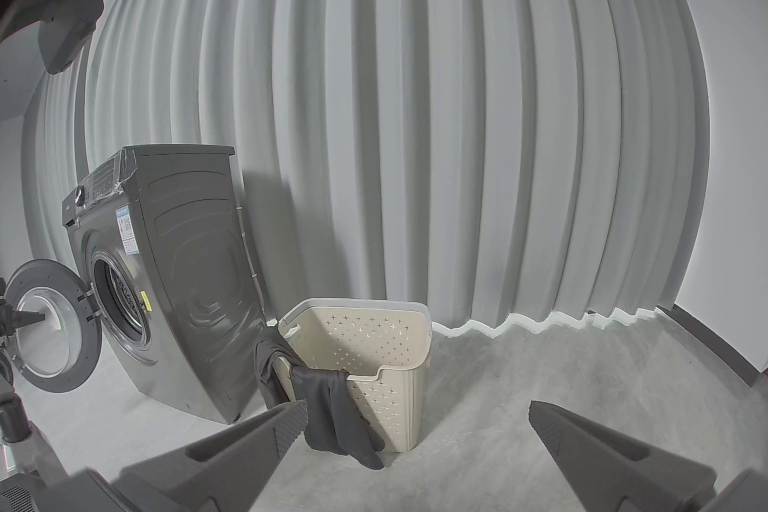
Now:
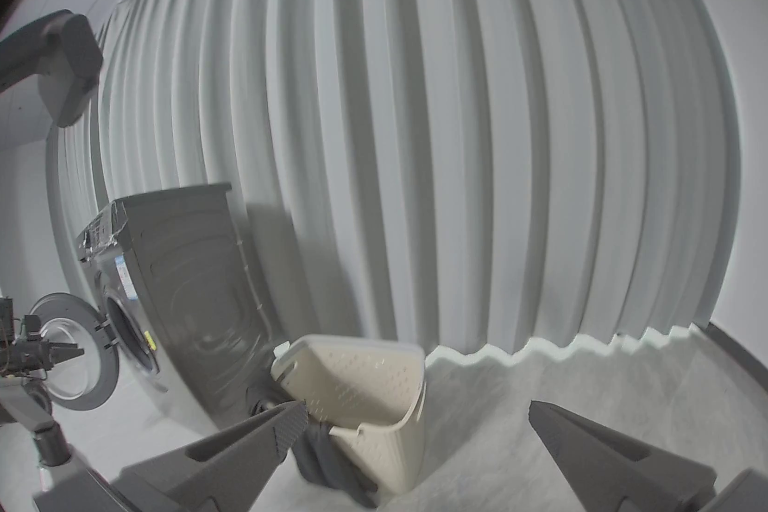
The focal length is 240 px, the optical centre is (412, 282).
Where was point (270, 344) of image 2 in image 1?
[261, 316]
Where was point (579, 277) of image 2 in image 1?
[556, 256]
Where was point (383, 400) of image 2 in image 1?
[386, 359]
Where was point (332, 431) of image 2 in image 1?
[349, 377]
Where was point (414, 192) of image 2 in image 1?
[414, 169]
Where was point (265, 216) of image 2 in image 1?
[261, 184]
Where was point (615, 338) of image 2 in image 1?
[587, 315]
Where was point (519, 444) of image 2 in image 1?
[509, 402]
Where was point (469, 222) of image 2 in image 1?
[462, 200]
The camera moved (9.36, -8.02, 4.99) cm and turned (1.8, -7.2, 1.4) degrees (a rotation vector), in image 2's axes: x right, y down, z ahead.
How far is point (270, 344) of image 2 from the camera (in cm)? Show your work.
Match in image 1: (261, 316)
Lens distortion: too large to triangulate
Depth ≈ 86.4 cm
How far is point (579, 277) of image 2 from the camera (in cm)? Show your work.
Match in image 1: (556, 256)
Lens distortion: too large to triangulate
Depth ≈ 81.5 cm
